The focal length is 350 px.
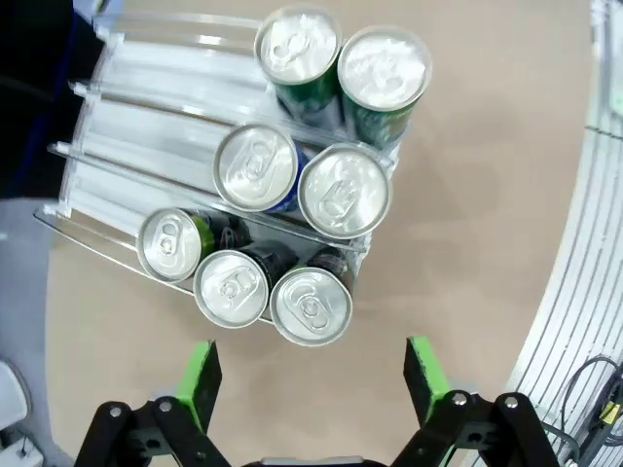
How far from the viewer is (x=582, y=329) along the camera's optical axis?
1.407ft

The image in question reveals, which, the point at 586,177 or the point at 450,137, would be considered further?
the point at 586,177

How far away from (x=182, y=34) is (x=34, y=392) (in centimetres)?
225.8

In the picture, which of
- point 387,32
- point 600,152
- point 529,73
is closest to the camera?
point 387,32

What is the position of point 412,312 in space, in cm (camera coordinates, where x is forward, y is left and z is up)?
(33.3, -9.9, -7.7)

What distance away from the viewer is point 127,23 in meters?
0.346

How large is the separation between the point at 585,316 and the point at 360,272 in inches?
16.19

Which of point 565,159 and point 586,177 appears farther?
point 586,177

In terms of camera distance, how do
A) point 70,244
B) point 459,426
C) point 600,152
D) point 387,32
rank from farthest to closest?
point 600,152 → point 70,244 → point 387,32 → point 459,426

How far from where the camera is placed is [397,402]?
0.341m

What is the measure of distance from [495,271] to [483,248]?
0.094 feet

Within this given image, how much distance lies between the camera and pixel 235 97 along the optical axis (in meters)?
0.332

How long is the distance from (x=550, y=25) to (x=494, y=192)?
0.731ft

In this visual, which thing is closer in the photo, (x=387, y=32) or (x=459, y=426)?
(x=459, y=426)

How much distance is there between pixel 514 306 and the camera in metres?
0.319

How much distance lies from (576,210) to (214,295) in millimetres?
508

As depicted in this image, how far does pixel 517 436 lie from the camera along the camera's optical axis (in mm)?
71

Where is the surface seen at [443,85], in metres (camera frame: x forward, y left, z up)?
(0.309, -0.130, 0.150)

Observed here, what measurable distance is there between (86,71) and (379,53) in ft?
1.338

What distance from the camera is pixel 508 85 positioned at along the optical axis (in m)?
0.300

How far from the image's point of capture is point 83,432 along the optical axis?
16.00 inches

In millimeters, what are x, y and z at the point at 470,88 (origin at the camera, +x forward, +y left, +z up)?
(306, -159, 148)

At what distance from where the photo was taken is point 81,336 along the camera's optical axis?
0.388 m
